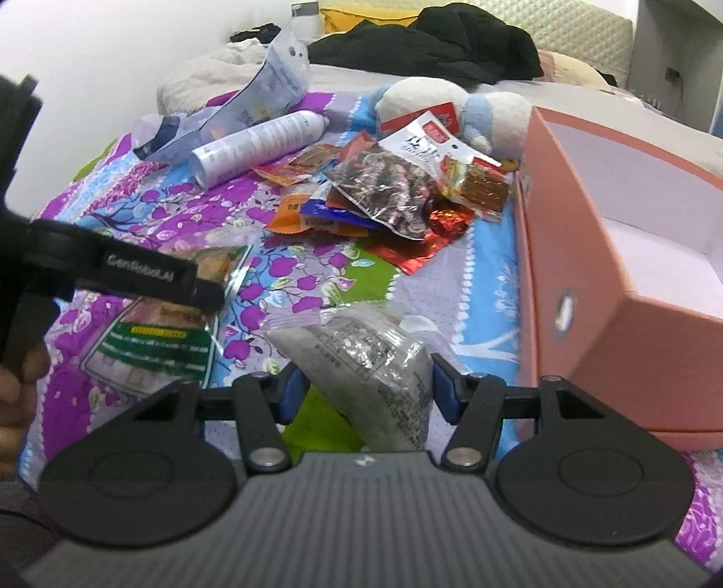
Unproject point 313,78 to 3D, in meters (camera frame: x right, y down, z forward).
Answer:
(-0.113, -0.422, 0.608)

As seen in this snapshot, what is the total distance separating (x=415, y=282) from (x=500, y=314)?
72 millimetres

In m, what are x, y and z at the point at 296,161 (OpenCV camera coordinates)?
(-0.095, -0.159, 0.427)

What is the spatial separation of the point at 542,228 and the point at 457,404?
180 mm

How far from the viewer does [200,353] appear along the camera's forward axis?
0.644 ft

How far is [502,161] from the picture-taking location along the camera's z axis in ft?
1.313

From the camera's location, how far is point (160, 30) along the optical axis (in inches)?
36.65

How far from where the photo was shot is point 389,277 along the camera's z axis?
26.6 centimetres

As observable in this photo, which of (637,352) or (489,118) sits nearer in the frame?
(637,352)

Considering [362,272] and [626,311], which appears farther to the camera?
[362,272]

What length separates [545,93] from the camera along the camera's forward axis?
2.079 feet

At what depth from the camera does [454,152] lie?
1.221 feet

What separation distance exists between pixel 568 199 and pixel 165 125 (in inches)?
19.42

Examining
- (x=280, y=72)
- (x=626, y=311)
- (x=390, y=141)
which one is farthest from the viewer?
(x=280, y=72)

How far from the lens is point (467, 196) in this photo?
321 millimetres

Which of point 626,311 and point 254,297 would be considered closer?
point 626,311

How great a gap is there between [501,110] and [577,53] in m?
1.650

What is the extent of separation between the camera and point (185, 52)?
3.747 ft

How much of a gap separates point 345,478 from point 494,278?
0.240m

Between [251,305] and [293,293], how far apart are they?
3.3 centimetres

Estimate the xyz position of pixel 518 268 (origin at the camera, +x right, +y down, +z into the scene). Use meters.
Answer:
(0.129, -0.009, 0.264)

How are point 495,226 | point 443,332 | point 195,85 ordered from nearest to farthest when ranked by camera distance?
point 443,332 < point 495,226 < point 195,85

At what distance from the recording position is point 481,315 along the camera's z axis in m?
0.237
